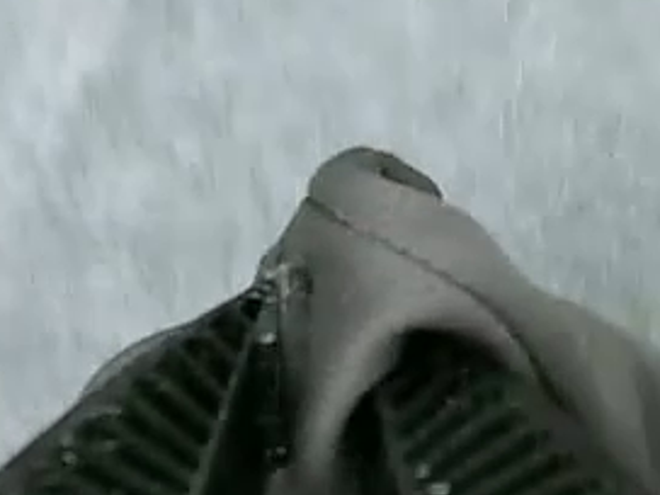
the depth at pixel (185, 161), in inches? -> The camera is 14.4 inches from pixel (185, 161).
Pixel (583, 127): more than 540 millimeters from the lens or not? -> No
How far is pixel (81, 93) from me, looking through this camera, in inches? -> That's 14.4 inches.
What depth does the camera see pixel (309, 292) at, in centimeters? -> Around 12.6 centimeters.
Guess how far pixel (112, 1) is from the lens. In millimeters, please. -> Roughly 375 millimeters from the viewpoint.
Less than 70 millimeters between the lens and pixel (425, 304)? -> No
